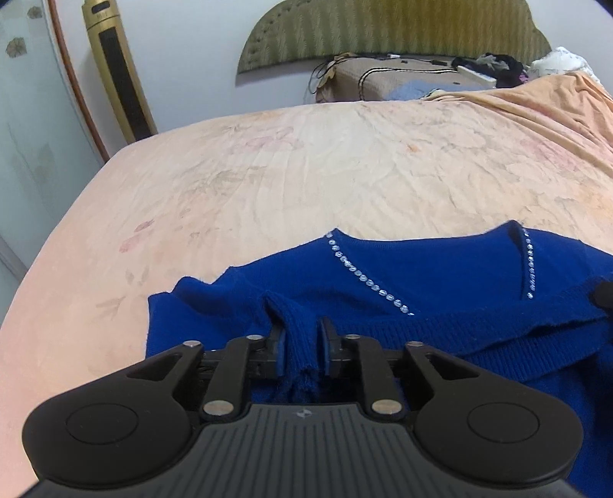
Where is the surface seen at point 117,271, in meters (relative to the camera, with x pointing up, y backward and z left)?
(-0.018, -0.254, 0.193)

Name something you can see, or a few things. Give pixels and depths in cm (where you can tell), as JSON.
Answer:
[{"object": "bed", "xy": [267, 172], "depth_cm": 33.8}, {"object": "gold tower fan", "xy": [114, 69], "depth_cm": 68.5}, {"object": "brown pillow", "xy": [390, 78], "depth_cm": 74.1}, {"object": "green padded headboard", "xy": [383, 30], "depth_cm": 96.5}, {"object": "blue sweater", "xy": [421, 276], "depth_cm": 20.8}, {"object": "raised orange cover", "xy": [536, 100]}]

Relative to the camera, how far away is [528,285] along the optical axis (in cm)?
18.1

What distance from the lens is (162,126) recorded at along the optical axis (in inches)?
44.14

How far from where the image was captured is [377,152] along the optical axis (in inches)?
13.68

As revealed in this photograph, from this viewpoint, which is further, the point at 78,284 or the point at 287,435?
the point at 78,284

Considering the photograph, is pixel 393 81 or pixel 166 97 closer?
pixel 393 81

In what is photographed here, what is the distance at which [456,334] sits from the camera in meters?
0.141

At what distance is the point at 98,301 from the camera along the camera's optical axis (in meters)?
0.230

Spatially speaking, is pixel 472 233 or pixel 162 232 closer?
pixel 472 233

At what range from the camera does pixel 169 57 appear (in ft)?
2.965

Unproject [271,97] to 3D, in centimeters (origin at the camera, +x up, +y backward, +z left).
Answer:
(70.5, -115.0, 14.3)

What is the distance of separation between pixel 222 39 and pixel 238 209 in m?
1.079

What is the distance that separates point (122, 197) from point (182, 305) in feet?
0.881

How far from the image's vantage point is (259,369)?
0.096m

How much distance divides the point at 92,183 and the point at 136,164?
101mm

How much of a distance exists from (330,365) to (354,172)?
0.265m

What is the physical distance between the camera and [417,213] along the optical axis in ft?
0.856
